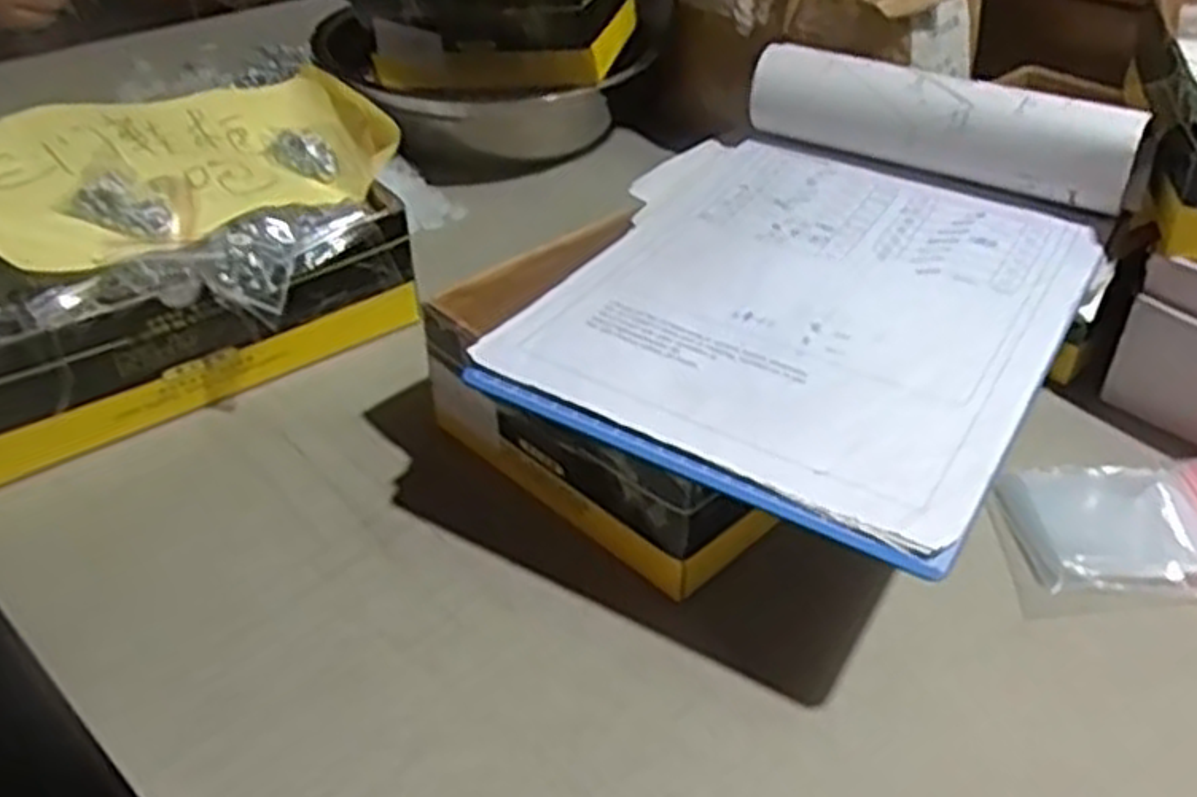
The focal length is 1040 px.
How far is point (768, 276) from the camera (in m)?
0.454
